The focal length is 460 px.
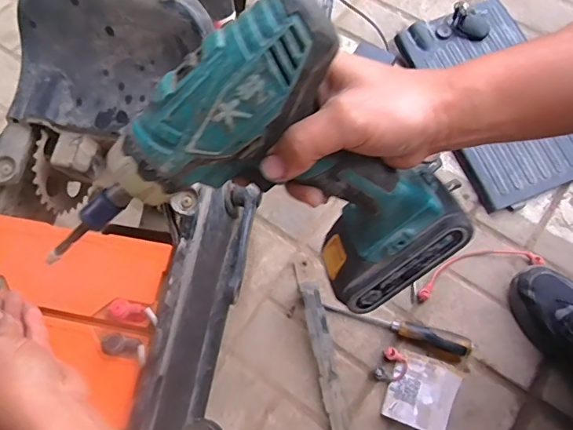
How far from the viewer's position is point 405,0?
904 mm

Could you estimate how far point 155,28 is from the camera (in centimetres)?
40.2

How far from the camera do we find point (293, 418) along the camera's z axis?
2.175 ft

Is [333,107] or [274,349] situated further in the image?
[274,349]

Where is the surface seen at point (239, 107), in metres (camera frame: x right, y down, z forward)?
(-0.024, -0.055, 0.237)

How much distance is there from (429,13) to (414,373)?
2.207 ft

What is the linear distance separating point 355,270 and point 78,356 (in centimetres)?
24.8

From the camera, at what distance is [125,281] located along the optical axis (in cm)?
40.9

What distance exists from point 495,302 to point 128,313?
0.56 m

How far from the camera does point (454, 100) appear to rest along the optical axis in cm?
26.0

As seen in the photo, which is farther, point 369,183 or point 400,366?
point 400,366

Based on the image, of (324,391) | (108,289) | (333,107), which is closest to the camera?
(333,107)

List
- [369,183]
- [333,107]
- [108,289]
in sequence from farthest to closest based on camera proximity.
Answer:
[108,289] > [369,183] > [333,107]

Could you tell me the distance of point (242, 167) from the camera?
273 millimetres

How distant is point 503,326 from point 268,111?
606 mm

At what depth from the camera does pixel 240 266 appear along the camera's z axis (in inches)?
17.18

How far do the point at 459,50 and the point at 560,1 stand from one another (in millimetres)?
246

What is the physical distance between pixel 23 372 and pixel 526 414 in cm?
64.4

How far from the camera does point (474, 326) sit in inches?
27.43

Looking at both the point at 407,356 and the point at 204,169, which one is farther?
the point at 407,356

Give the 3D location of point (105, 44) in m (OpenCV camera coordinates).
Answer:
(-0.163, -0.153, 0.417)

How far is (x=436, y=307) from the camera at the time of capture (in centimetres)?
71.0

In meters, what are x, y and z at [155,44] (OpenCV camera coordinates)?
(-0.116, -0.151, 0.411)
